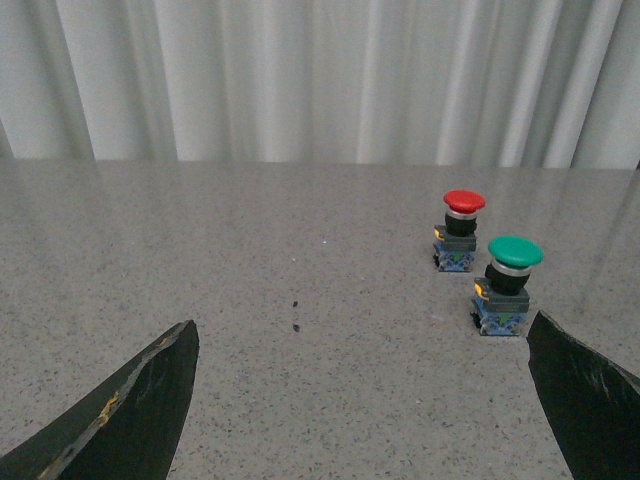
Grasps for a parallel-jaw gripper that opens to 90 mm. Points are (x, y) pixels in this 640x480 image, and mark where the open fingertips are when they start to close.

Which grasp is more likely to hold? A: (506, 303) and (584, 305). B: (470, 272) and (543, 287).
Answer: B

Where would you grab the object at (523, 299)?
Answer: [[470, 279], [542, 280]]

